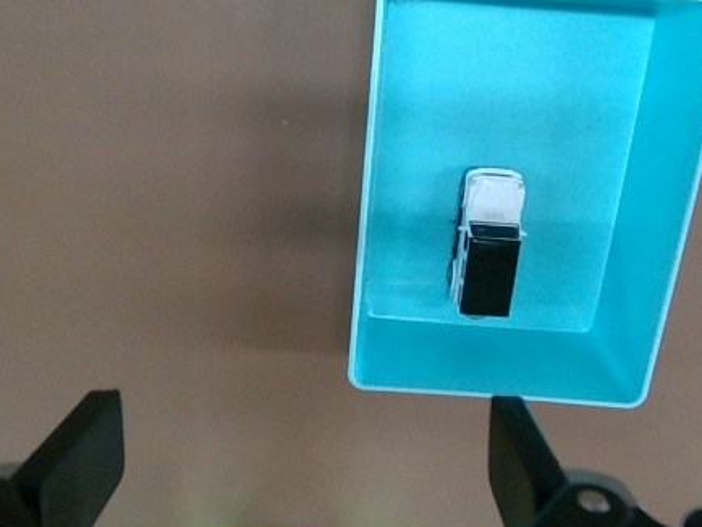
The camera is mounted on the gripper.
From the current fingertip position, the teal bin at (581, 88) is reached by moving 0.21 m to the right, 0.10 m up and 0.37 m forward.
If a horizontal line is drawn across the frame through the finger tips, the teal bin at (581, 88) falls above it.
